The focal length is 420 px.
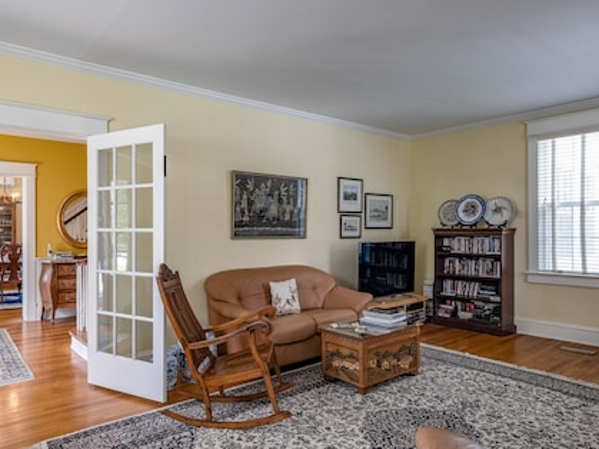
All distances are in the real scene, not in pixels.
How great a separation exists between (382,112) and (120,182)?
10.7ft

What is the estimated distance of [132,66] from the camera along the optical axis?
349 centimetres

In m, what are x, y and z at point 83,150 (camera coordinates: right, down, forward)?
(-3.47, -1.18, 6.47)

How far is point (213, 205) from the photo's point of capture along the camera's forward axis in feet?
14.0

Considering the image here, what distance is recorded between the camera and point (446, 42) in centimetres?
331

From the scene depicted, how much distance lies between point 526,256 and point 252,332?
13.3 ft

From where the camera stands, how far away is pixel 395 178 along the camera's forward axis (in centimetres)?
640

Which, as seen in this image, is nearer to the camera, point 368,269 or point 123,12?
point 123,12

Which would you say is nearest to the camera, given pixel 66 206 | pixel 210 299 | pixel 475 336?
pixel 210 299

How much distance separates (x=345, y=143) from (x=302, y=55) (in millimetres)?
2323

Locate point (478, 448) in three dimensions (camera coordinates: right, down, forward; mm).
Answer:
(513, 653, 1286)

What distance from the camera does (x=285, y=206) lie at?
494cm

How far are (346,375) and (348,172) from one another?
302 centimetres

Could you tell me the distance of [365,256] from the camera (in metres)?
5.44

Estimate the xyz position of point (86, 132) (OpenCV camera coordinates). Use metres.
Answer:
(-1.77, -0.77, 3.36)

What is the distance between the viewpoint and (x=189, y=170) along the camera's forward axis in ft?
13.4

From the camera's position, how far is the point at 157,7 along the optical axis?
2.60 meters

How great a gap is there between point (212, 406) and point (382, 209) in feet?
13.1

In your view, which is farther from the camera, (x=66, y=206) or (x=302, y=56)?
(x=66, y=206)

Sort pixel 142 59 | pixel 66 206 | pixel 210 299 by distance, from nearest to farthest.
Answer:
pixel 142 59, pixel 210 299, pixel 66 206

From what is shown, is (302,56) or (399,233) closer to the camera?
(302,56)

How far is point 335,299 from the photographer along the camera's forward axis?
4659 millimetres

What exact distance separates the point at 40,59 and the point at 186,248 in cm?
199
